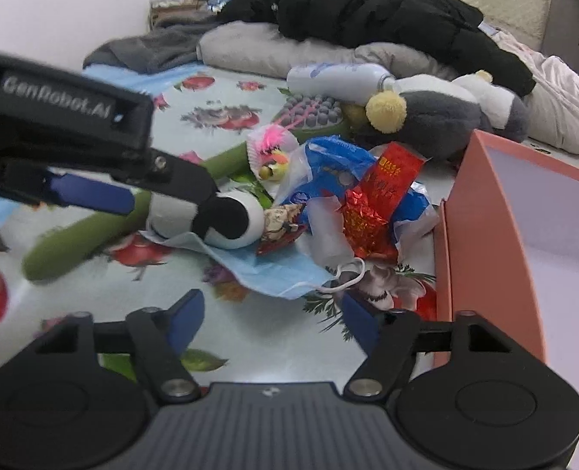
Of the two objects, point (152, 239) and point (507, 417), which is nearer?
point (507, 417)

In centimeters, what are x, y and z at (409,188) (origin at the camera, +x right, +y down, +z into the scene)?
(9.9, -3.8, 25.0)

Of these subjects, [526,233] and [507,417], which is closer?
[507,417]

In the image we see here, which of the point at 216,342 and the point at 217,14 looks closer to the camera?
the point at 216,342

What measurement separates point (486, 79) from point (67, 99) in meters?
0.53

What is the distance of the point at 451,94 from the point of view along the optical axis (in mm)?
346

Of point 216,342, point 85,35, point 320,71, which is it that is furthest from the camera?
point 85,35

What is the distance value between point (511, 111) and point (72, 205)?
1.731 ft

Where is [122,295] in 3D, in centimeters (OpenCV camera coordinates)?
(-14.4, 5.5, 24.9)

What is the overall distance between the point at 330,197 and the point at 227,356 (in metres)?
0.17

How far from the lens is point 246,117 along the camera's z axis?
1.555ft

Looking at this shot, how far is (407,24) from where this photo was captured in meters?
0.49

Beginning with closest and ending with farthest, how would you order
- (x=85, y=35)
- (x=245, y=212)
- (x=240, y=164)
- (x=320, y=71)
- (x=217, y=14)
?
(x=245, y=212) < (x=240, y=164) < (x=320, y=71) < (x=217, y=14) < (x=85, y=35)

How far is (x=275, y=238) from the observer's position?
0.28 metres

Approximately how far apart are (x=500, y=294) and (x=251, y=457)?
0.570ft

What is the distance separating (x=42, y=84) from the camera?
6.4 cm

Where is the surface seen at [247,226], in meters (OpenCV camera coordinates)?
(-0.033, -0.007, 0.255)

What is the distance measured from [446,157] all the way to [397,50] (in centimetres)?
27.9

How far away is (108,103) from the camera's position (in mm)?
80

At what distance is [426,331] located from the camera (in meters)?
0.09

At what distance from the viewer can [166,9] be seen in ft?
4.51

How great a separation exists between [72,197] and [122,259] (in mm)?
129

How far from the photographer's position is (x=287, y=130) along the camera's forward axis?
38.4cm
